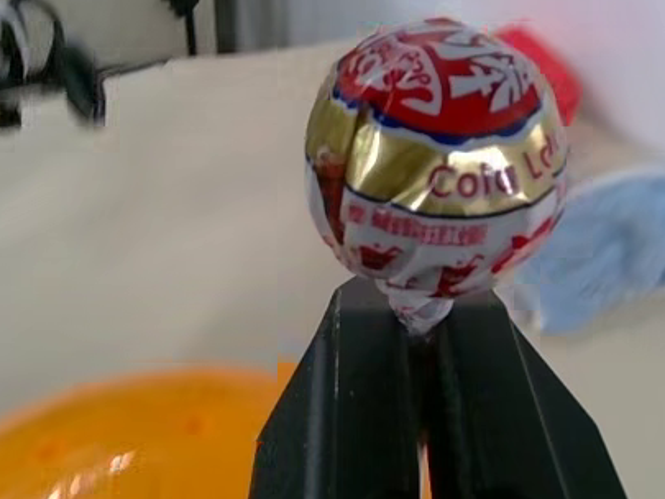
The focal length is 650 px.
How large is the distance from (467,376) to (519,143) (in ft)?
0.082

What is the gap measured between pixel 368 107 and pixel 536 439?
3.7cm

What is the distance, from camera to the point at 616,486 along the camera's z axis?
0.060 meters

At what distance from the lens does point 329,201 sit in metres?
0.067

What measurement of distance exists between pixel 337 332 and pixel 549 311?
36.2 cm

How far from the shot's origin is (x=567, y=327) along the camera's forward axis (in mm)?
400

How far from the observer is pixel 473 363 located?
0.228ft

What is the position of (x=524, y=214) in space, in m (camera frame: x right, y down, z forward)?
(0.019, -0.004, 0.064)

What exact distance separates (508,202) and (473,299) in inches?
0.73

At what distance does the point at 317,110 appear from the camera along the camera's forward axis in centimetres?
7.0

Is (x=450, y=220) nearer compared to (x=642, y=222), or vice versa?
(x=450, y=220)

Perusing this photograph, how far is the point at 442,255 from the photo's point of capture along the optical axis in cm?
6.4

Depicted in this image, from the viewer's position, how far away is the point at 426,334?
0.247 feet

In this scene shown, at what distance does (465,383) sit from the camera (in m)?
0.067

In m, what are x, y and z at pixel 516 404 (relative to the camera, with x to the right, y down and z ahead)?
(0.019, 0.016, 0.066)

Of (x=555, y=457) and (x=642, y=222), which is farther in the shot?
(x=642, y=222)

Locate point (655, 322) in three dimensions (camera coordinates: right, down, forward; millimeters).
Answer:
(209, 47, 406)

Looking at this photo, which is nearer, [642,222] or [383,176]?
[383,176]

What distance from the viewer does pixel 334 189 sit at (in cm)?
6.6
